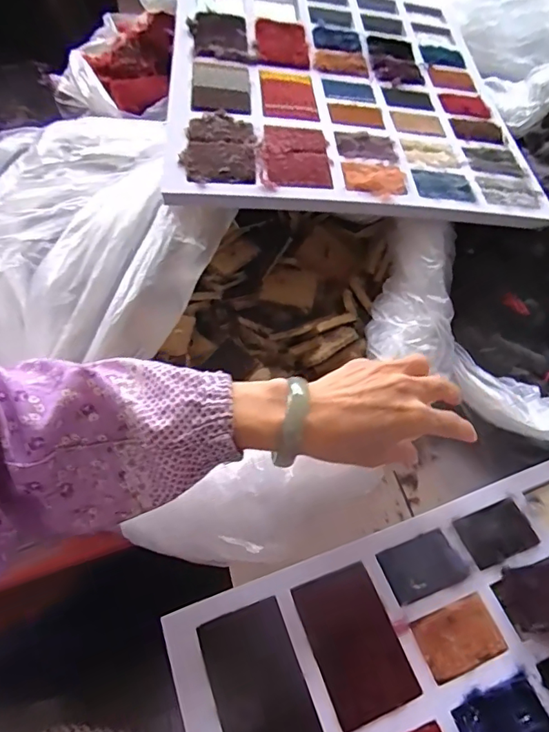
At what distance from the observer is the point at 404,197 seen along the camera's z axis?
0.428m

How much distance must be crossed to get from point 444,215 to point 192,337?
0.247 metres

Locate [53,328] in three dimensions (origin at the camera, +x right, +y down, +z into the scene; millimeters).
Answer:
(-173, -28, 413)

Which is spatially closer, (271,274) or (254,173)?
(254,173)

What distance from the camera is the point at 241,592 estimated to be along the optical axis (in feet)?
1.074

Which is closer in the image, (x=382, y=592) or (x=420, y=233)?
(x=382, y=592)

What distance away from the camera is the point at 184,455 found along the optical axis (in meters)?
0.280

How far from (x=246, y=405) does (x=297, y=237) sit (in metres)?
0.252

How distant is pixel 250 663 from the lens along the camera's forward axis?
30.1cm

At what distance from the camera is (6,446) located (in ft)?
0.879

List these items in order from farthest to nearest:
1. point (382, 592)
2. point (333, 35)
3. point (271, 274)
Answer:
point (333, 35) → point (271, 274) → point (382, 592)

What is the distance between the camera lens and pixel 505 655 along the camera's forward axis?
0.967ft

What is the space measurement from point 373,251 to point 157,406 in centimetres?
28.6

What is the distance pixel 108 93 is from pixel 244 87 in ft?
0.601

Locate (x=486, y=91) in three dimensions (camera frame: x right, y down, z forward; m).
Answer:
(0.253, -0.324, 0.586)

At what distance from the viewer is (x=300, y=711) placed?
283 millimetres

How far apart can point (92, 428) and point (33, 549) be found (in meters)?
0.210

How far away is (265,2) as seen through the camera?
0.656 metres

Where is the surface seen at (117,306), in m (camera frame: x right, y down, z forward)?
(-0.116, -0.043, 0.388)

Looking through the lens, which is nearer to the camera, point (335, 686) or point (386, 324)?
point (335, 686)

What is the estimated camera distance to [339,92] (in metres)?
0.528

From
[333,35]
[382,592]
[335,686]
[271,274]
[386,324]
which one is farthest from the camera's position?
[333,35]

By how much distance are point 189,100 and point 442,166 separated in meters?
0.244
